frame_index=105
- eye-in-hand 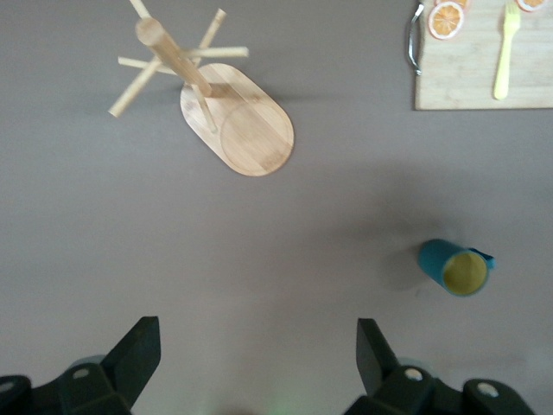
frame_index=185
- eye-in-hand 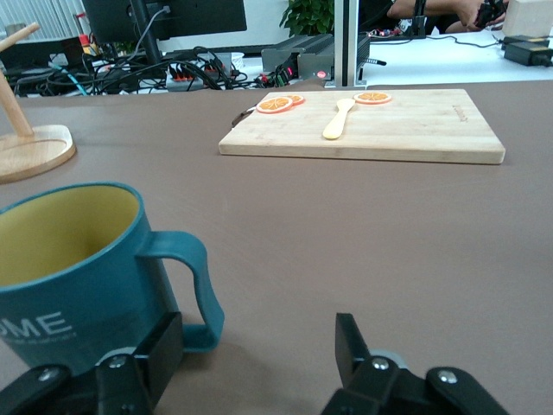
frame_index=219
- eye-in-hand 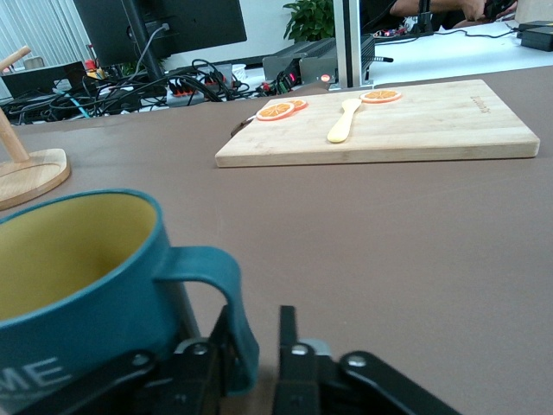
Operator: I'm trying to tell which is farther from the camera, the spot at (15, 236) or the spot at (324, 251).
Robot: The spot at (324, 251), it's more distant.
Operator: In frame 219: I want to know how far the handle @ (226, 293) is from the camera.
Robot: Estimated at 0.123 meters.
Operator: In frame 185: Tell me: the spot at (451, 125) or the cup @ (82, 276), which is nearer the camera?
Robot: The cup @ (82, 276), by the look of it.
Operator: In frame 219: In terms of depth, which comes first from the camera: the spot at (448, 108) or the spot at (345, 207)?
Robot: The spot at (345, 207) is nearer the lens.
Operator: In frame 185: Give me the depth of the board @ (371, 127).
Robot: Roughly 0.432 meters.
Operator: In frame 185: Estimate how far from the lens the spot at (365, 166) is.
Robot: 0.381 meters, roughly.
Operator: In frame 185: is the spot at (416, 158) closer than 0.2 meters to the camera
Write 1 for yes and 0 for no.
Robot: 0
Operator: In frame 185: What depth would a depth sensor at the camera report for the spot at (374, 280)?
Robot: Roughly 0.237 meters.
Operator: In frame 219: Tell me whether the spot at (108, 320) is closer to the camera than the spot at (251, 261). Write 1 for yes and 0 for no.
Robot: 1
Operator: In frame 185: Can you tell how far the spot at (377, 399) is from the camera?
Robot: About 0.091 meters from the camera.
